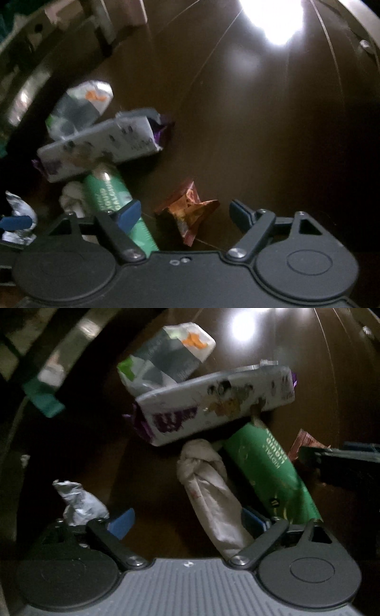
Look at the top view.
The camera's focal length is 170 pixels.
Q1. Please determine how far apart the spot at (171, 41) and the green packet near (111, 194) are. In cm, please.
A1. about 33.3 cm

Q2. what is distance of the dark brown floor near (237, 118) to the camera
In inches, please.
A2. about 9.7 in

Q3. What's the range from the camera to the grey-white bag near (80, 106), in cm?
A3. about 21.6 cm

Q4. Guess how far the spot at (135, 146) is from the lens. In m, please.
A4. about 0.176 m

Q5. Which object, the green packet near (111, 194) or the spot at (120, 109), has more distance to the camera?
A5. the spot at (120, 109)

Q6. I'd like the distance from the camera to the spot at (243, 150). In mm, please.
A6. about 231 mm

